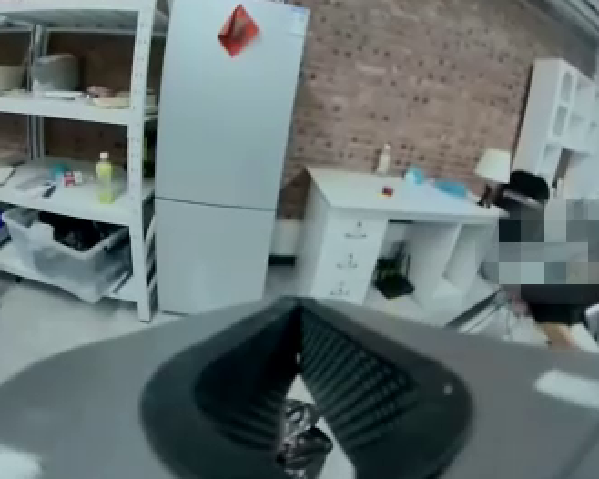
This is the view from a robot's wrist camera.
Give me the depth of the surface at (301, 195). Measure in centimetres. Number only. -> 193
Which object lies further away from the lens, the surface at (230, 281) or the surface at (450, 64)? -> surface at (450, 64)
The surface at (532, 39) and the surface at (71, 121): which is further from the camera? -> surface at (532, 39)
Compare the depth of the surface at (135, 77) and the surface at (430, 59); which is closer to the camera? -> surface at (135, 77)
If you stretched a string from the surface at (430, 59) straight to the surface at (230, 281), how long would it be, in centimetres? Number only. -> 199
